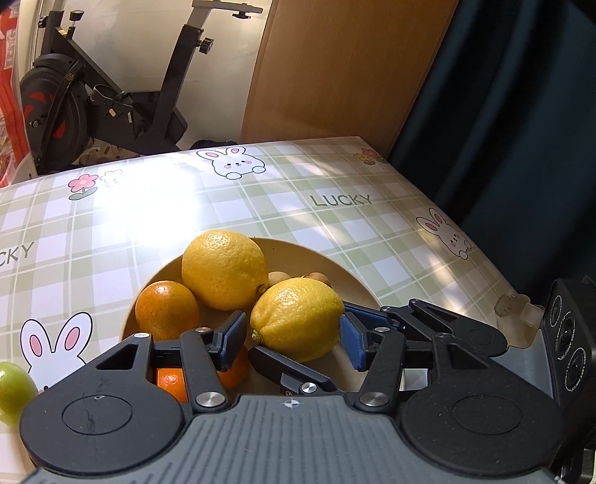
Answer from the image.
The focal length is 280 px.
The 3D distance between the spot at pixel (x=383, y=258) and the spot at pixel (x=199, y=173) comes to 22.4 cm.
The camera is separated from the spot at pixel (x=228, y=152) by 34.6 cm.
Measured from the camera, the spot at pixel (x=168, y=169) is 29.1 cm away.
